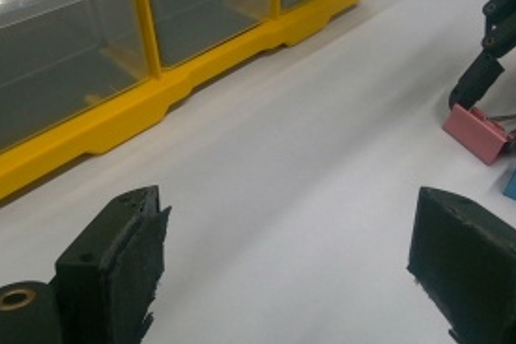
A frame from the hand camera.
Q1. Which is the more distant of the pink binder clip seen at (473, 129) and the yellow organizer seen at (28, 60)?
A1. I'd go with the pink binder clip.

Q2. Along its longest axis, how long is the pink binder clip seen at (473, 129)?
A2. Roughly 39 mm at its longest.

